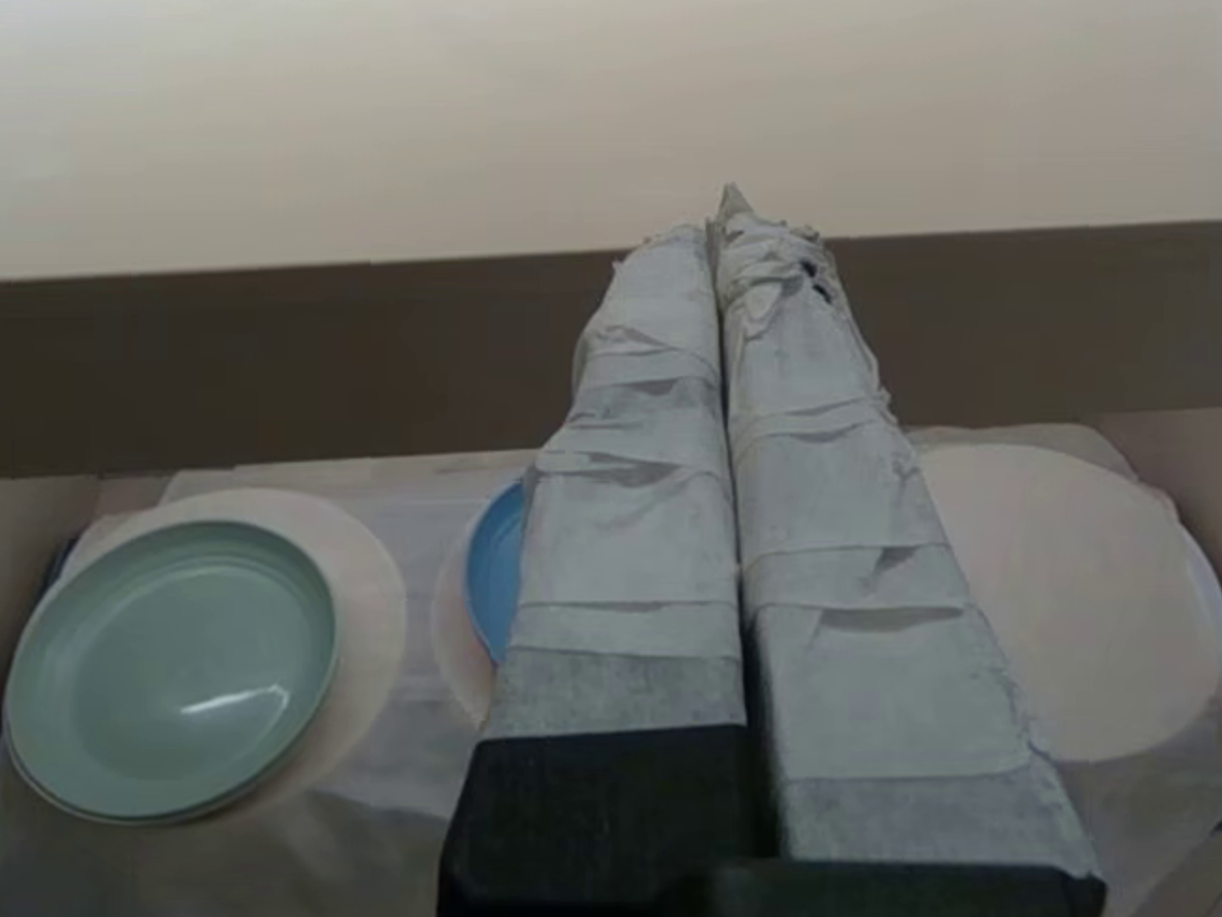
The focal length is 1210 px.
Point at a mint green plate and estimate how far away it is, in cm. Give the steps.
Pixel: (173, 665)
Opposite edges: (12, 672), (332, 672)
Apparent size = 332 − 12 = 320 px
Physical size ≈ 18.7 cm
Depth = focal length × physical size ÷ apparent size = 1210 × 18.7 ÷ 320 = 70.7 cm
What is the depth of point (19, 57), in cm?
46.3
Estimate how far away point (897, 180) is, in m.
0.40
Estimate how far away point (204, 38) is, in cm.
47.3
